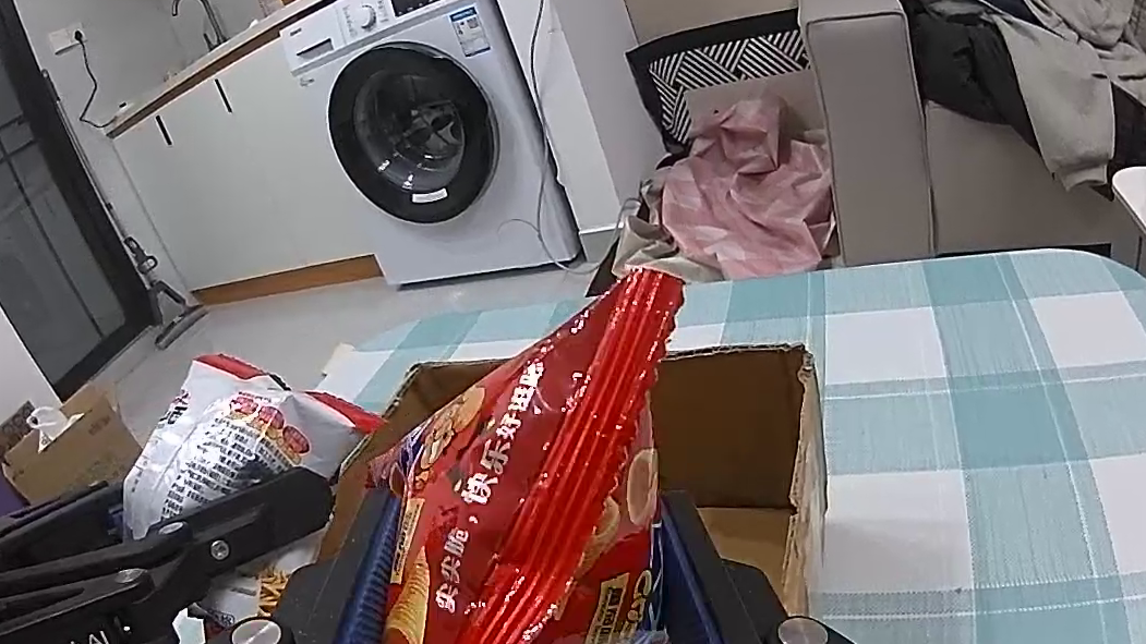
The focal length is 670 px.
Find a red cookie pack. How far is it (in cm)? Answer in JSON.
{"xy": [522, 592], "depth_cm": 8.9}
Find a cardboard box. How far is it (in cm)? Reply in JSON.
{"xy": [92, 449], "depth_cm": 145.9}
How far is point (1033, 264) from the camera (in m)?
0.439
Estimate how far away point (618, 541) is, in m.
0.097
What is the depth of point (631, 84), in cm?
206.0
